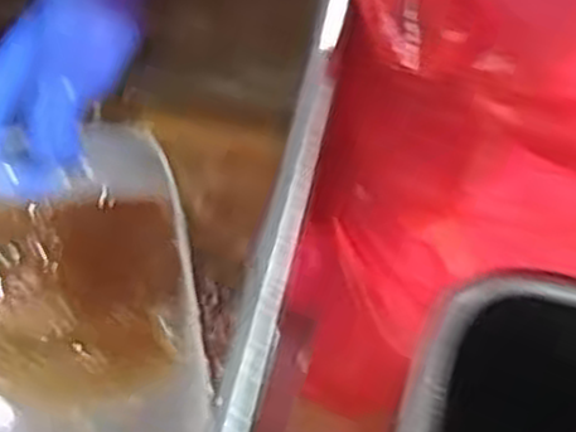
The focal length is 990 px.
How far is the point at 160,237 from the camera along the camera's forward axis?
2.008 feet

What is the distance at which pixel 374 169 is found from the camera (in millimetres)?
727

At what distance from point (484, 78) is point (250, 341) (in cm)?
19.3

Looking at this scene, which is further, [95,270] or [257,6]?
[257,6]

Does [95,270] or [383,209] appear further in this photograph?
[383,209]

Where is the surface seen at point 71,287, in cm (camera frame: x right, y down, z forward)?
(-12.8, 4.2, 57.7)

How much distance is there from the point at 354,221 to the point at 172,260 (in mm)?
230

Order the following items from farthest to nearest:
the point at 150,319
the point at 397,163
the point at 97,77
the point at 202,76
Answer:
the point at 202,76 > the point at 397,163 > the point at 150,319 > the point at 97,77

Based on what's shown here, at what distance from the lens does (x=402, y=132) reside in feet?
2.253

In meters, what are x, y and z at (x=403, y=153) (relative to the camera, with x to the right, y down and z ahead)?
(0.080, -0.044, 0.704)

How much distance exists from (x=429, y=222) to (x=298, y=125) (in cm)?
21.8

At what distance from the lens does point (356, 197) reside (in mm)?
765

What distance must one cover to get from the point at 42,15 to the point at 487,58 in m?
0.240

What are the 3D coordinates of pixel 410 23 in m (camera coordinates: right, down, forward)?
(0.068, -0.109, 0.572)

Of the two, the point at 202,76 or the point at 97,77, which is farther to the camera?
the point at 202,76

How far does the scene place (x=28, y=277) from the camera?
57.2 cm

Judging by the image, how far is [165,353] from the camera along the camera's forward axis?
1.864 ft

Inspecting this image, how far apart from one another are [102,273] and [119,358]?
5.6 centimetres

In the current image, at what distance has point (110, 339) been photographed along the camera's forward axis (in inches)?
22.28

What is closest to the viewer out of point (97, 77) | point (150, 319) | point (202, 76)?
point (97, 77)

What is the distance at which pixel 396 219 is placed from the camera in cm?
76.8

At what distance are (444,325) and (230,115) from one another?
543 millimetres

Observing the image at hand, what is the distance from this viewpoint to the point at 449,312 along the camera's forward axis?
1.829 ft
